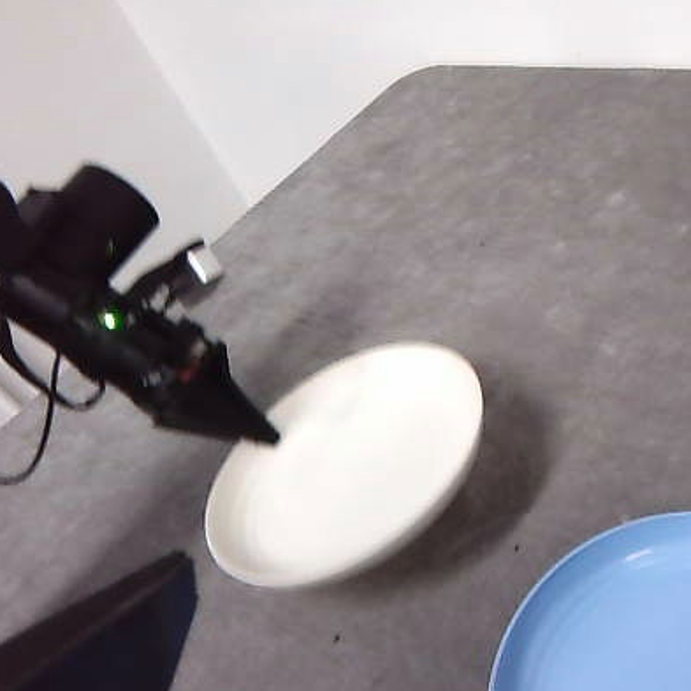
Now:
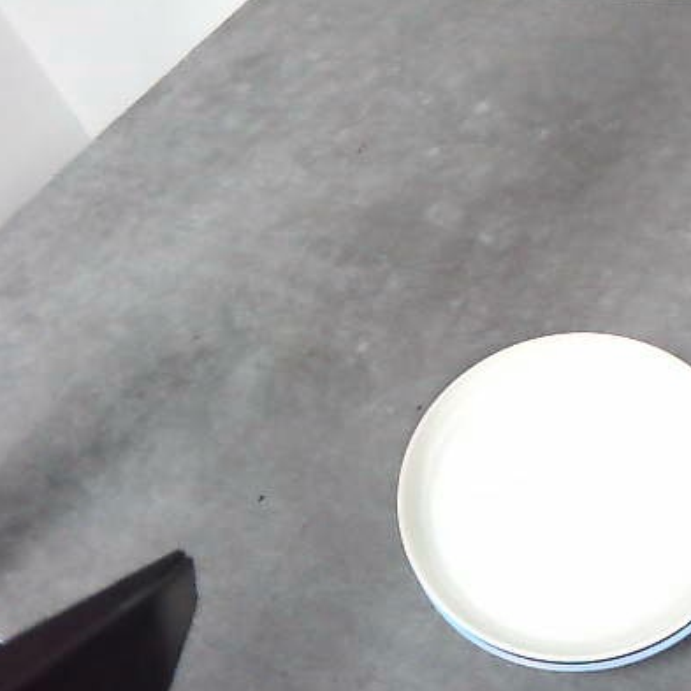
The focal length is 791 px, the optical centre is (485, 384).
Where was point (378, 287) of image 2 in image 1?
[486, 399]
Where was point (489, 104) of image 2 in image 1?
[624, 195]
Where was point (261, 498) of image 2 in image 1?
[336, 640]
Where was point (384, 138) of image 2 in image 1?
[508, 230]
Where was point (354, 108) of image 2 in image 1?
[481, 197]
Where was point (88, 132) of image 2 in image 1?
[248, 206]
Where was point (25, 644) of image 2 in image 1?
on the gripper
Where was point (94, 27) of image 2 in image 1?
[254, 110]
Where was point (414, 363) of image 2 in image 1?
[516, 493]
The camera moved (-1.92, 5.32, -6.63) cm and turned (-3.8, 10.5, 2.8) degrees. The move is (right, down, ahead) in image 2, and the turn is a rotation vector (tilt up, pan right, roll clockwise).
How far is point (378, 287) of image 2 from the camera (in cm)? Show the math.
Match in image 1: (486, 399)
Lens distortion: small
Without the rotation = (486, 399) rotated by (3.8, -10.5, -2.8) degrees = (339, 350)
Shift in y = 350 - 287 = 63 px
Pixels from centre = 350 - 384 = -34 px
Depth = (focal length × move down - pixels from centre × move ahead) / shift = (791 × 5.32 - (-34) × (-6.63)) / 63 = (4208.12 - 225.42) / 63 = 3982.7 / 63 = 63.2 cm
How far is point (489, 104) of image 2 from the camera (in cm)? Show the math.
Match in image 1: (624, 195)
Lens distortion: small
Without the rotation = (624, 195) rotated by (3.8, -10.5, -2.8) degrees = (468, 138)
Shift in y = 138 - 104 = 34 px
Pixels from centre = 138 - 384 = -246 px
Depth = (focal length × move down - pixels from centre × move ahead) / shift = (791 × 5.32 - (-246) × (-6.63)) / 34 = (4208.12 - 1630.98) / 34 = 2577.14 / 34 = 75.8 cm
